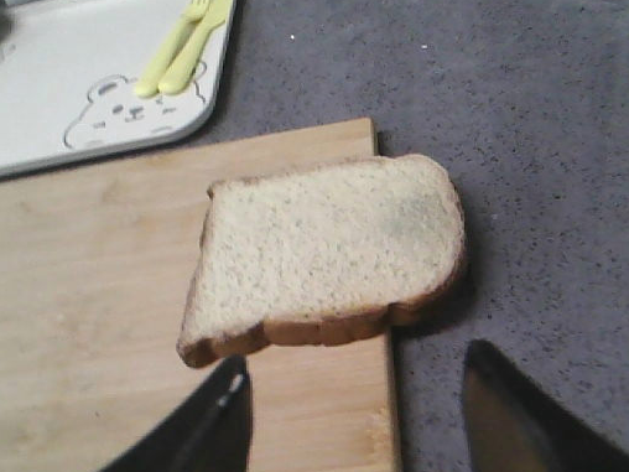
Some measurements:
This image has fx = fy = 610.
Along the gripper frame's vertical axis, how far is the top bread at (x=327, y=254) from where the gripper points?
down: 4.6 cm

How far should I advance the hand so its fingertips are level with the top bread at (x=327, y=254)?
roughly 17.7 cm

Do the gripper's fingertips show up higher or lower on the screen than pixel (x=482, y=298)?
lower

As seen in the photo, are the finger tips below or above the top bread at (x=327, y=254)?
below

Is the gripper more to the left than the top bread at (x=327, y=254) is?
no

